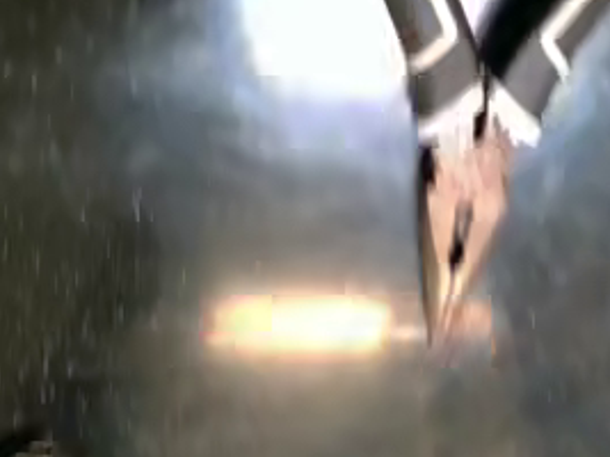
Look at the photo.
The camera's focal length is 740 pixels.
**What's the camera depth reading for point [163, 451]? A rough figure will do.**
24 cm

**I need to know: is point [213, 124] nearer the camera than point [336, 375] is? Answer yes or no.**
Yes

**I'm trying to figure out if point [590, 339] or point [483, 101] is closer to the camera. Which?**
Point [483, 101]

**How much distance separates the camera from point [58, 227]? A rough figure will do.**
19 cm

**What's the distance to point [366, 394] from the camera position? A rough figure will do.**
22 cm

